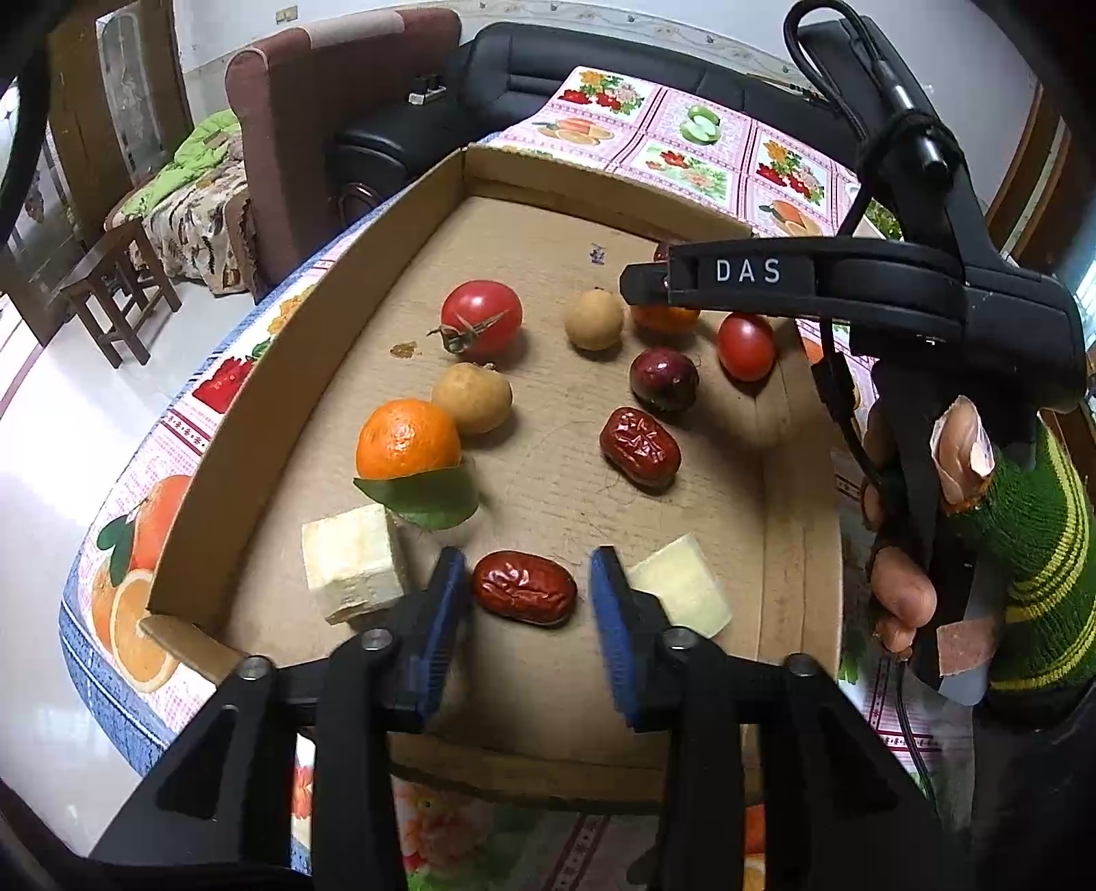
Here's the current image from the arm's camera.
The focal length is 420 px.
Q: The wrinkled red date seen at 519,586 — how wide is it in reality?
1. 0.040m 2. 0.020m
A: 2
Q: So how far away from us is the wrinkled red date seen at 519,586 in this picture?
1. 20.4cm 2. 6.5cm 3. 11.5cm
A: 3
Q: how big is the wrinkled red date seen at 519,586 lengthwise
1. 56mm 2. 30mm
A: 2
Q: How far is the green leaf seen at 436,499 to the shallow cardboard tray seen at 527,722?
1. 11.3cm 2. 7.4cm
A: 2
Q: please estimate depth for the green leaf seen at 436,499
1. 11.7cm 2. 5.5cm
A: 1
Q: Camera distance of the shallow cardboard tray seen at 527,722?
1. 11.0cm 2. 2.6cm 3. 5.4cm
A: 1
